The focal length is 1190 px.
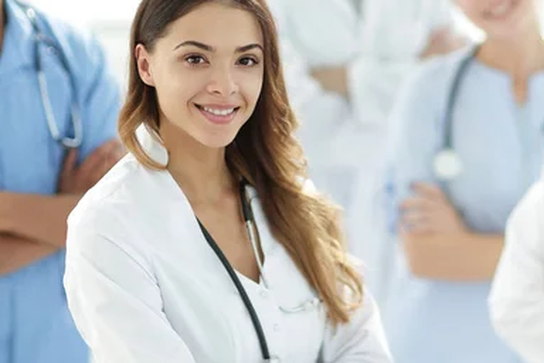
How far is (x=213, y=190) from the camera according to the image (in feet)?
5.97

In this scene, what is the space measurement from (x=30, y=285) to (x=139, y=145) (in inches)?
25.1

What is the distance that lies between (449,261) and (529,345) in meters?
0.52

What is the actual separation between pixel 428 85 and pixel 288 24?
2.48ft

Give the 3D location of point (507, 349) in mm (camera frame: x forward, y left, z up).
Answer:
(2818, -560, -399)

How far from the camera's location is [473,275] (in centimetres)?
270

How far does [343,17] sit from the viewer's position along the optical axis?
345cm

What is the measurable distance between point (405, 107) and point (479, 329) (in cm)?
55

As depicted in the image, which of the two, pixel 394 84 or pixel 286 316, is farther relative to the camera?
pixel 394 84

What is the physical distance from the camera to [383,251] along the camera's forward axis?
3.51 metres

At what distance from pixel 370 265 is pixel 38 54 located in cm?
152

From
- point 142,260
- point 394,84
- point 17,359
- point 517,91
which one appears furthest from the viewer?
point 394,84

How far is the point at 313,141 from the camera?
11.2ft

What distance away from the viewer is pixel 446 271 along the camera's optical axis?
270 centimetres

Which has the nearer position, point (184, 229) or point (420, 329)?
point (184, 229)

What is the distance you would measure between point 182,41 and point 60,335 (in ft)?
2.79

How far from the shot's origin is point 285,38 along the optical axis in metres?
3.37

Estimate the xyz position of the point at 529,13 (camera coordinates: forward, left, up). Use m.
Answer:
(2.77, -0.61, 0.40)

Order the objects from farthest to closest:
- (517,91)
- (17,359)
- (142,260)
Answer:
(517,91)
(17,359)
(142,260)

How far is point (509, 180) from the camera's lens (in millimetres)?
2760

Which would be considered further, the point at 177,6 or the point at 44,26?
the point at 44,26

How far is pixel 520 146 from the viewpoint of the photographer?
2.78 metres

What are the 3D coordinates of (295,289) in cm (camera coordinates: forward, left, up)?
(180, -4, -16)
